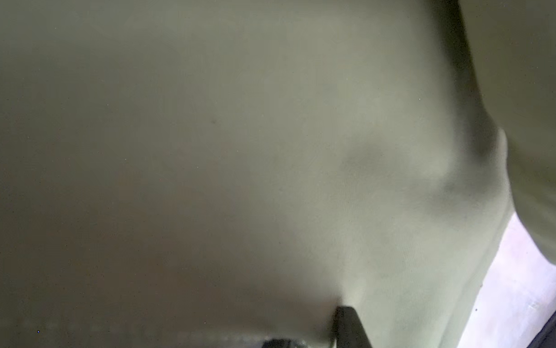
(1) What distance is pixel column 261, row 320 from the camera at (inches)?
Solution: 3.6 in
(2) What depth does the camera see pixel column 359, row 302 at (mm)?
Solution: 110 mm
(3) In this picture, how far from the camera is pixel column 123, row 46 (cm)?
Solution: 5.5 cm
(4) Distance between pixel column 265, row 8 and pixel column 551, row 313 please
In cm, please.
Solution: 38.7 cm
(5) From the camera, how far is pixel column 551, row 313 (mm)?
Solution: 280 mm
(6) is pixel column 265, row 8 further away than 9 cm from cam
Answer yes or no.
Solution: No
